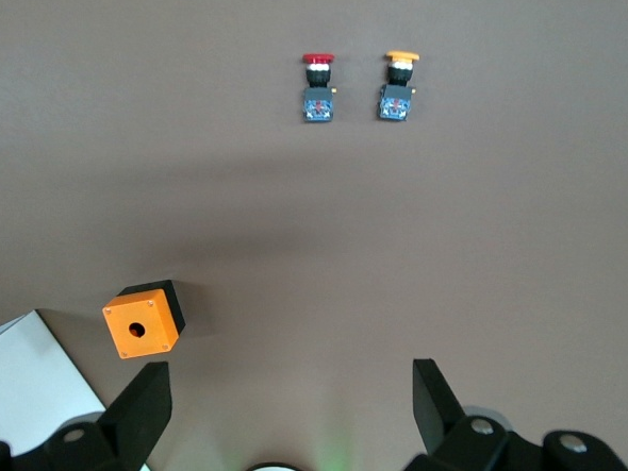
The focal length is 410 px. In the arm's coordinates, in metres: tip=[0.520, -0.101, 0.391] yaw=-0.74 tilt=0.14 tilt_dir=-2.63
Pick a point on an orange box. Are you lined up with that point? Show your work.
Orange box: at (144, 319)
Spot straight below the gripper: (320, 188)
Error right in the image ~ -0.228 m
Error up in the image ~ -0.160 m
Image right, in the arm's axes = (cos(yaw), sin(yaw)) = (cos(-0.74), sin(-0.74)) = (0.738, -0.674)
Image up, in the arm's axes = (-sin(yaw), cos(yaw)) = (0.674, 0.738)
Move = error right * image right + error up * image up = -0.228 * (0.738, -0.674) + (-0.160) * (0.674, 0.738) = (-0.276, 0.036) m
New position = tip + move = (0.520, -0.101) + (-0.276, 0.036) = (0.244, -0.065) m
Length of the move = sqrt((-0.276)**2 + 0.036**2) = 0.278 m
Lined up (within 0.02 m)? 0.278 >= 0.02, so no
